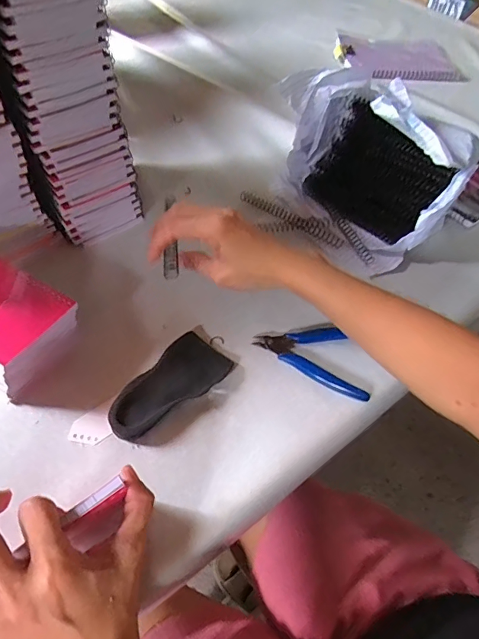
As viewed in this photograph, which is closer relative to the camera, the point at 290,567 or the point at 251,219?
the point at 290,567

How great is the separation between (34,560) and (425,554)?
382 mm

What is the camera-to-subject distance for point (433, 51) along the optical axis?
85.0 centimetres

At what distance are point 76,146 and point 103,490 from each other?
0.34 meters

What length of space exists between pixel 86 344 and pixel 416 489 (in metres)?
1.03

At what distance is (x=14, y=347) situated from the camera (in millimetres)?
360

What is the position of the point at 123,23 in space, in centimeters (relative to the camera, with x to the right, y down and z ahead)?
(-24.3, -62.0, 92.0)

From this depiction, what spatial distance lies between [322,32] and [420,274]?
2.085ft

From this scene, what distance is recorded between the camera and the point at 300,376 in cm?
42.3

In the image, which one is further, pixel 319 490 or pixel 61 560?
pixel 319 490

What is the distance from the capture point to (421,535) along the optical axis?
0.47m

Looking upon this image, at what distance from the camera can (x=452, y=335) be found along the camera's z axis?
1.130ft

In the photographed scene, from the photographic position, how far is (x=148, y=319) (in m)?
0.46

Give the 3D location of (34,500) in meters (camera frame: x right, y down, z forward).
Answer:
(-0.123, 0.109, 0.265)

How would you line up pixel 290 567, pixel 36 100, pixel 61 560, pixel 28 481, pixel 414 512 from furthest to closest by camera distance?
pixel 414 512 > pixel 290 567 > pixel 36 100 > pixel 28 481 > pixel 61 560

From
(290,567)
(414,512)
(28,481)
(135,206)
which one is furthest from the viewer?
(414,512)

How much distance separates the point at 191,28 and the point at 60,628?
977 millimetres

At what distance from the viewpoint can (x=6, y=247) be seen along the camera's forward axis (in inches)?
19.87

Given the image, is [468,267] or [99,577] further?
[468,267]

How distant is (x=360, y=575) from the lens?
16.85 inches

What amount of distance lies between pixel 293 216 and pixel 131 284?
224mm

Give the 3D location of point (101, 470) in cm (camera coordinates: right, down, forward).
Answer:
(-11.5, 12.6, 36.5)

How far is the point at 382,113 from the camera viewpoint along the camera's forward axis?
1.603ft
